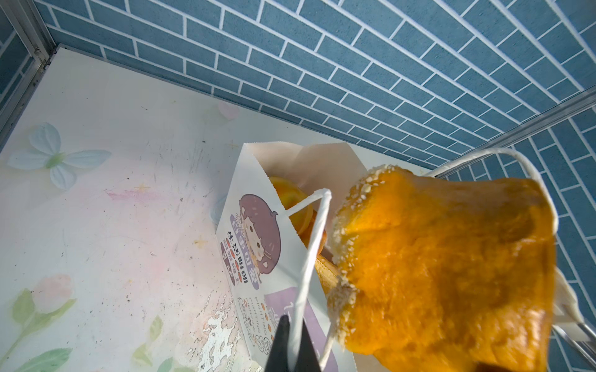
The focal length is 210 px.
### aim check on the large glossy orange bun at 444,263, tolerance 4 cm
no

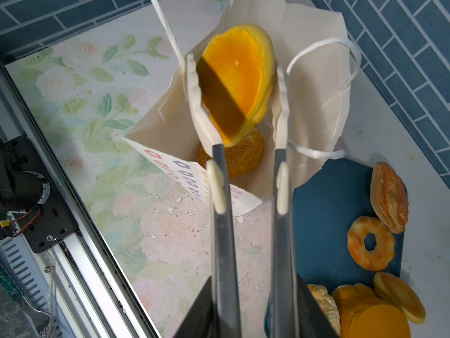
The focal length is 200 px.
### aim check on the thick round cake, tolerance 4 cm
no

